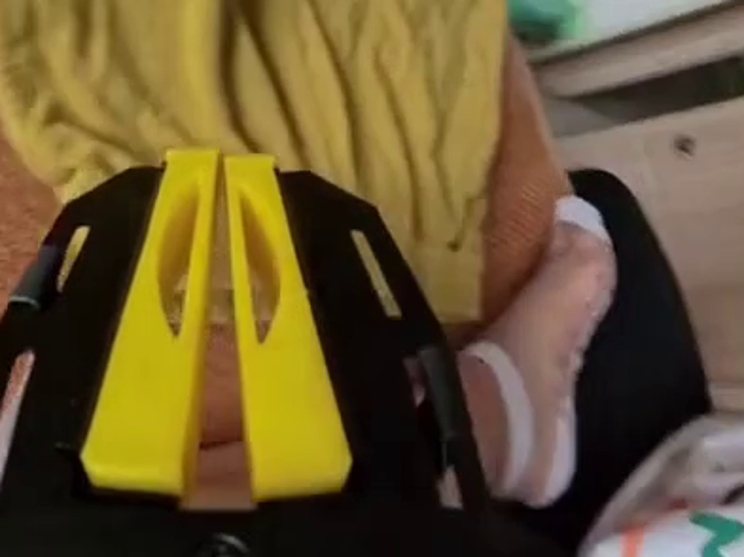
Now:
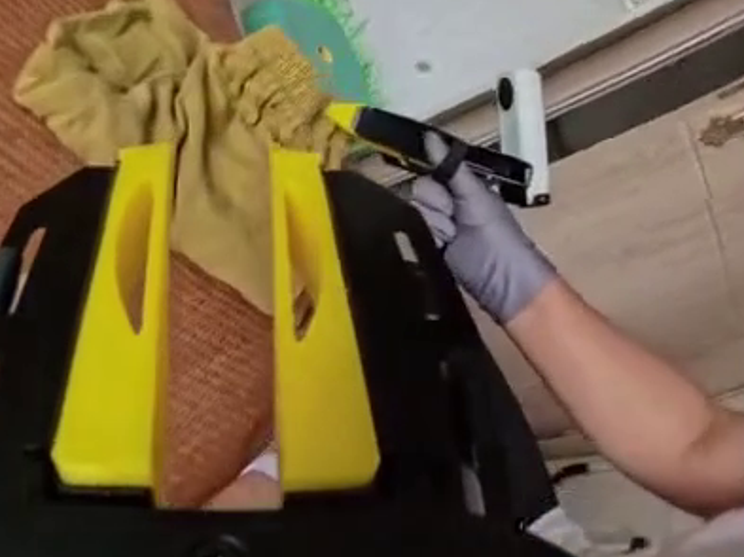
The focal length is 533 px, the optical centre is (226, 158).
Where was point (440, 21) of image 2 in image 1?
out of view
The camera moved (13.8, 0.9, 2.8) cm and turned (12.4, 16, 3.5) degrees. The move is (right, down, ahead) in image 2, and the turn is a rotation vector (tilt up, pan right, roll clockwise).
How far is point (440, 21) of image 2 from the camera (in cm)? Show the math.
In image 1: out of view, so can't triangulate
Depth ≈ 194.4 cm
